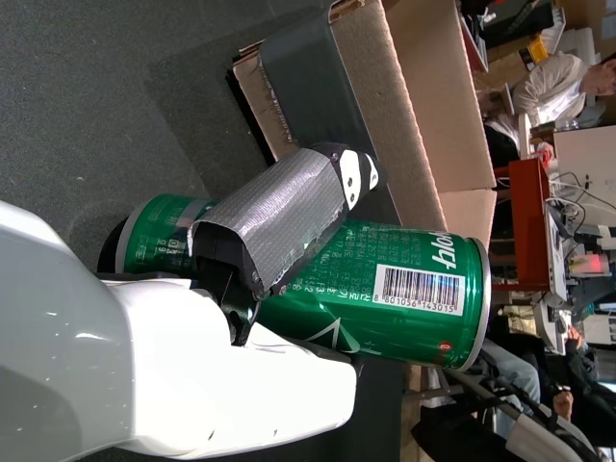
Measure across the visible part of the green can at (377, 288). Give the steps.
Physical size ≈ 4.5 cm
Edges: (367, 352), (388, 225)
Apparent size = √((388 - 367)² + (352 - 225)²) = 129 px
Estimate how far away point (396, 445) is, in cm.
34.2
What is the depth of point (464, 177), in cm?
38.8
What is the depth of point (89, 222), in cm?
15.3
